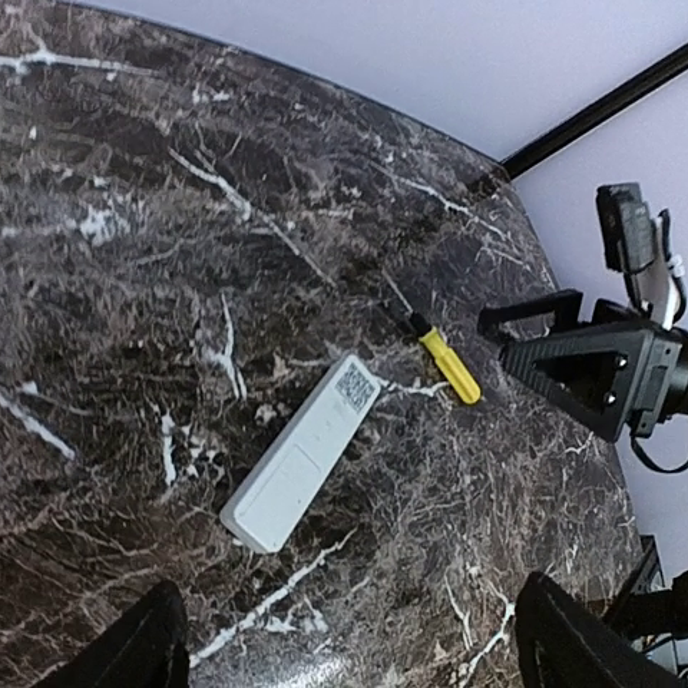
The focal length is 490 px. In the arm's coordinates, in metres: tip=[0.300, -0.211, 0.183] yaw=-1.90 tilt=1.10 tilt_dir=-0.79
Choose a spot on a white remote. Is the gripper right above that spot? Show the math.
White remote: at (273, 498)
Spot straight below the gripper: (124, 588)
Offset right in the image ≈ 0.072 m
Offset up in the image ≈ 0.057 m
Image right, in the arm's axes = (cos(yaw), sin(yaw)) = (cos(-1.90), sin(-1.90)) = (-0.323, -0.946)
Image up, in the arm's axes = (-sin(yaw), cos(yaw)) = (0.946, -0.323)
Move = offset right × image right + offset up × image up = 0.072 × (-0.323, -0.946) + 0.057 × (0.946, -0.323) = (0.031, -0.087) m
New position = tip + move = (0.300, -0.211) + (0.031, -0.087) = (0.331, -0.298) m
Length of the move = √(0.031² + (-0.087)²) = 0.092 m
Lined up (within 0.02 m)? 0.092 ≥ 0.02, so no
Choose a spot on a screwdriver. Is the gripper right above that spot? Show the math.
Screwdriver: at (447, 361)
Spot straight below the gripper: (124, 588)
Offset right in the image ≈ 0.247 m
Offset up in the image ≈ 0.199 m
Image right, in the arm's axes = (cos(yaw), sin(yaw)) = (cos(-1.90), sin(-1.90)) = (-0.323, -0.946)
Image up, in the arm's axes = (-sin(yaw), cos(yaw)) = (0.946, -0.323)
Move = offset right × image right + offset up × image up = 0.247 × (-0.323, -0.946) + 0.199 × (0.946, -0.323) = (0.108, -0.298) m
New position = tip + move = (0.300, -0.211) + (0.108, -0.298) = (0.408, -0.509) m
Length of the move = √(0.108² + (-0.298)²) = 0.317 m
Lined up (within 0.02 m)? 0.317 ≥ 0.02, so no
